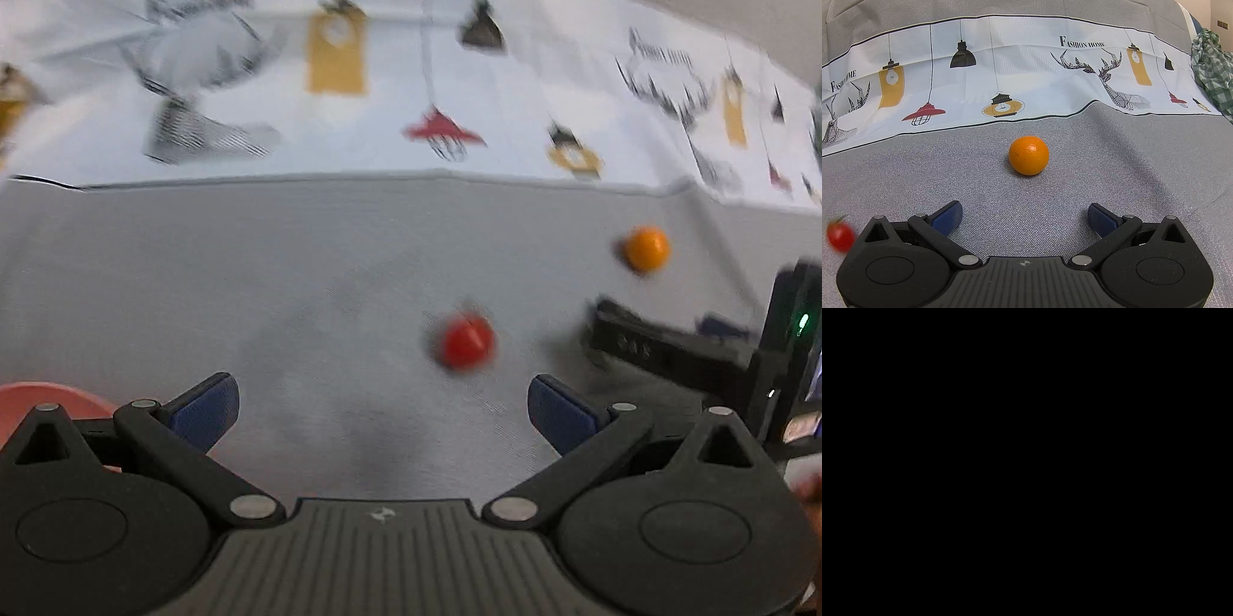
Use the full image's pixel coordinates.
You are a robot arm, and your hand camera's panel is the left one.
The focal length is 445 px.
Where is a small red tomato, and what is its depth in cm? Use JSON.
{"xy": [463, 343], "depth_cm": 24.8}
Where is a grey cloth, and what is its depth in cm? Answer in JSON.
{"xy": [159, 289], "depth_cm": 26.1}
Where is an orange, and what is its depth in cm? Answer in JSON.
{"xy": [645, 247], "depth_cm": 31.8}
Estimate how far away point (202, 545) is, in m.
0.05
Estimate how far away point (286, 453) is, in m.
0.20
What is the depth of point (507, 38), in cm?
46.2
